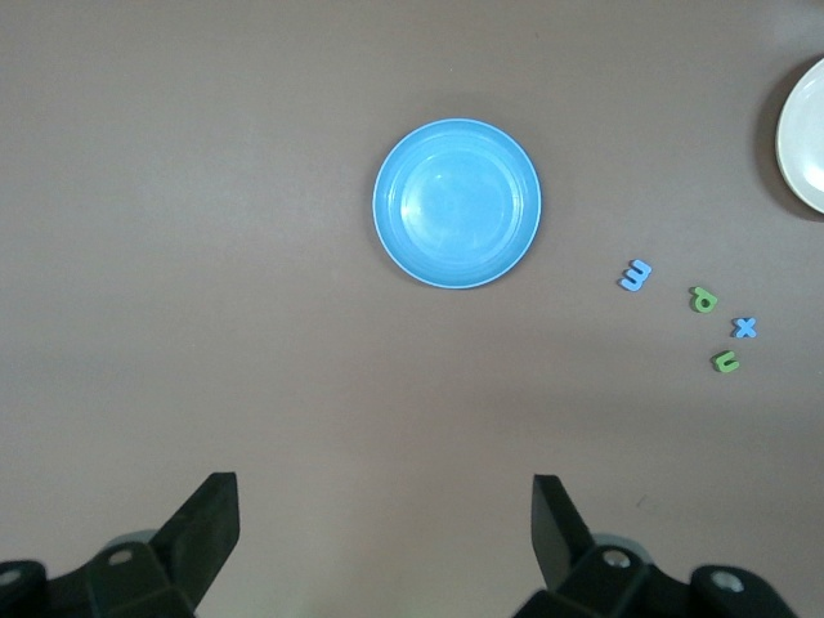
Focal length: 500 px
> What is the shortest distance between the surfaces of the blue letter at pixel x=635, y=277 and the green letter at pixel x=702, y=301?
58 mm
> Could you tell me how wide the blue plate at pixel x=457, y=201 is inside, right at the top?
185 mm
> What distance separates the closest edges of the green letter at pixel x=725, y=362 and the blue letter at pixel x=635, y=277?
133 mm
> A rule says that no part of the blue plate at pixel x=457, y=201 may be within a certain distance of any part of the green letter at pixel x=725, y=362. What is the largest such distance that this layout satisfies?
279 mm
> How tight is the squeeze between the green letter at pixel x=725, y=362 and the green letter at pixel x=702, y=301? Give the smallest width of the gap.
56 mm
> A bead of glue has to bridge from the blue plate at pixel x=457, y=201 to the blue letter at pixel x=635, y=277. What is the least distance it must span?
126 mm
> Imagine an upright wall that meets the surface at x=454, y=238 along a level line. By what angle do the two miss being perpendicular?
2°
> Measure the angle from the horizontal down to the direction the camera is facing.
84°
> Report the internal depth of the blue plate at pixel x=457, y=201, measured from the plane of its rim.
16 mm
